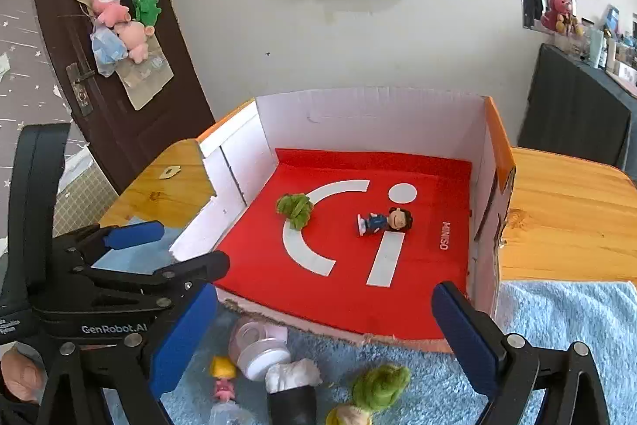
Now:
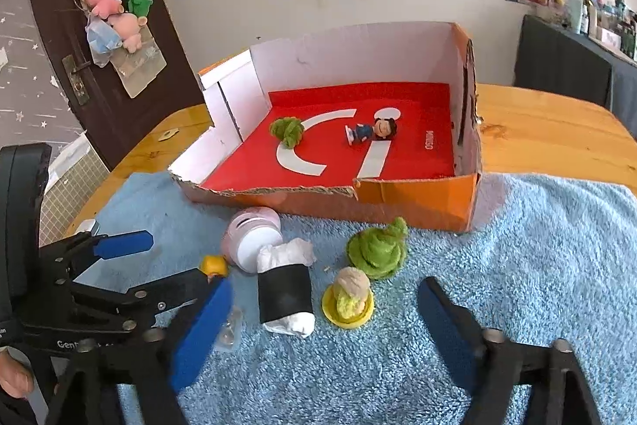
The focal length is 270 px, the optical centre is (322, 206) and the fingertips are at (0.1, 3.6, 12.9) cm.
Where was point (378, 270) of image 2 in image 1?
[377, 408]
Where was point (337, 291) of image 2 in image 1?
[340, 421]
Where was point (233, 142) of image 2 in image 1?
[237, 208]
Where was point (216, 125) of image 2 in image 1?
[218, 194]
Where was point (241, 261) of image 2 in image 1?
[250, 375]
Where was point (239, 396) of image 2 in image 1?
out of view
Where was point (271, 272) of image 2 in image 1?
[279, 394]
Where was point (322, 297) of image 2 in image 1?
[326, 416]
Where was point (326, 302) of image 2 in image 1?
[329, 421]
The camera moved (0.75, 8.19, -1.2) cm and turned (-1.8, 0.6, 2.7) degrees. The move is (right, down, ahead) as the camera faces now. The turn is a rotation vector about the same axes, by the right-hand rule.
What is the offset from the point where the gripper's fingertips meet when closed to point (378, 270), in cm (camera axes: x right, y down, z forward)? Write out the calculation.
In image 1: (377, 408)
Lens distortion: too large to triangulate
Depth by eye: about 14.4 cm
Right of the camera = (x - centre x) * depth / focal length = (378 - 322) * 14.4 / 270 = 3.0 cm
Down from the camera = (y - centre y) * depth / focal length = (270 - 206) * 14.4 / 270 = 3.4 cm
From the fingertips = (right, down, depth) - fingertips = (3.0, 3.4, 14.4) - (0.1, 3.6, 12.9) = (2.9, -0.2, 1.5) cm
Would the fingertips close on that exact spot? maybe
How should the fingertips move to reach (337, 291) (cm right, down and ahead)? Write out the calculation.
In image 1: (340, 421)
Lens distortion: too large to triangulate
Depth by eye: about 14.7 cm
Right of the camera: about 0.9 cm
Down from the camera: about 4.8 cm
From the fingertips = (right, down, depth) - fingertips = (0.9, 4.8, 14.7) - (0.1, 3.6, 12.9) = (0.8, 1.2, 1.8) cm
Would the fingertips close on that exact spot? maybe
